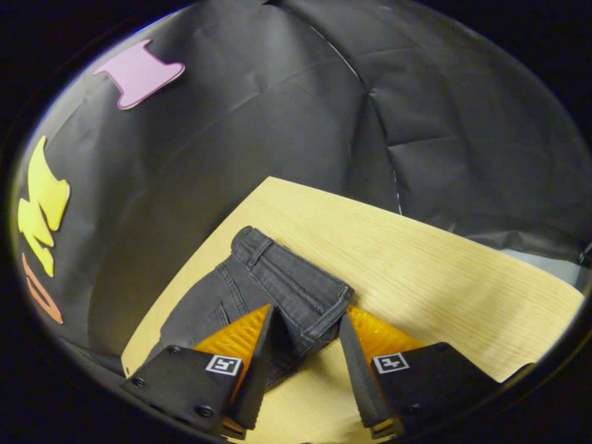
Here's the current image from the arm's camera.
What's the camera's distance to the jeans at (280,290)?
about 158 mm
What's the z-distance of point (404,118) from the camera?
about 427 mm
I'd like to know which is nearer the camera: point (282,170) or point (196,164).
point (196,164)
